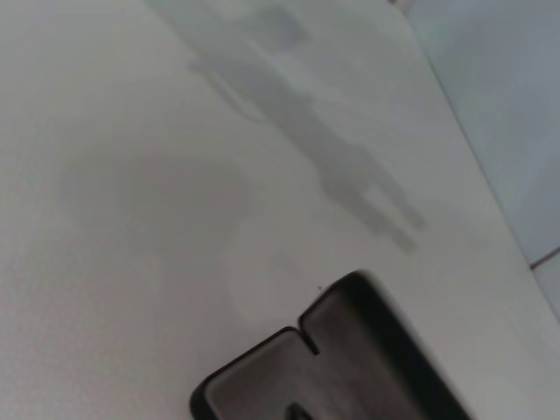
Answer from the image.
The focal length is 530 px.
depth of the point at <426, 162> ... 0.457 meters.
the point at <286, 363> depth (from camera) ... 0.241 meters.
the table at <131, 219> depth ... 0.243 meters.
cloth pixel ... Not in this picture.
